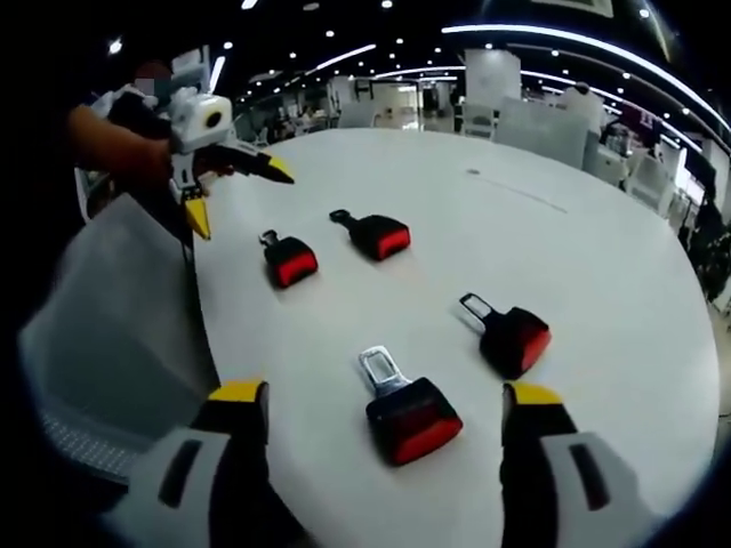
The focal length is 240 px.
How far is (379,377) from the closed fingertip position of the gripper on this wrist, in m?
0.049

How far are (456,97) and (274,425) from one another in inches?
251.87

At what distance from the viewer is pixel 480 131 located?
7.551 feet

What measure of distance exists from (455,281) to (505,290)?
0.182ft

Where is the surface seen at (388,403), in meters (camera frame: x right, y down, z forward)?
(0.009, 0.075, 0.132)

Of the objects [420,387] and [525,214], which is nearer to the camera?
[420,387]

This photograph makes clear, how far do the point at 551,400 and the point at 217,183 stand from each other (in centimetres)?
111.4

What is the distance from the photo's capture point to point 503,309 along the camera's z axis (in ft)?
0.679

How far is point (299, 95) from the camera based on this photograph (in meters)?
4.618

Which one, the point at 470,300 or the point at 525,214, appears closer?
the point at 470,300

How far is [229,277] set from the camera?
286mm

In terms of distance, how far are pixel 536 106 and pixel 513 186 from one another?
2.454ft

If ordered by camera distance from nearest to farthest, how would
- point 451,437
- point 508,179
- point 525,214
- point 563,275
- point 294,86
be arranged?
point 451,437, point 563,275, point 525,214, point 508,179, point 294,86

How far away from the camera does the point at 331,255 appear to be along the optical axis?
29.7cm

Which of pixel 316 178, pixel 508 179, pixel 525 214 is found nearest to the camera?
pixel 525 214

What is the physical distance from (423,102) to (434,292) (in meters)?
6.511

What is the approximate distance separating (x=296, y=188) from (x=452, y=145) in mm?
624

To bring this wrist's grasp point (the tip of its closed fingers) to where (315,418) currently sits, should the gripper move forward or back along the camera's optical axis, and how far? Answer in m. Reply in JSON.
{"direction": "forward", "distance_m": 0.025}

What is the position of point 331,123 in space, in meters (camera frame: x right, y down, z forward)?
(-0.961, -3.557, 4.618)

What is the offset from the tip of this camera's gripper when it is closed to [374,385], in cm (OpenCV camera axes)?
(-0.4, 1.6, 4.0)

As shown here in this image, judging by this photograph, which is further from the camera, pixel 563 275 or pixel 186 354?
pixel 563 275

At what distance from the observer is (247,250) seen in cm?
33.3

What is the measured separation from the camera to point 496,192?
417 mm

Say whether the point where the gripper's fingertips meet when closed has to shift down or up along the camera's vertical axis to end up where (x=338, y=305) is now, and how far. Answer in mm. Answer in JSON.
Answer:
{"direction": "up", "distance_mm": 37}

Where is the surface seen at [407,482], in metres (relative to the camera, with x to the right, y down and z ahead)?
(0.021, 0.128, 0.111)

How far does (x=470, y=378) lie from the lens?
162 millimetres

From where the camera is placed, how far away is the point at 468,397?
151 millimetres
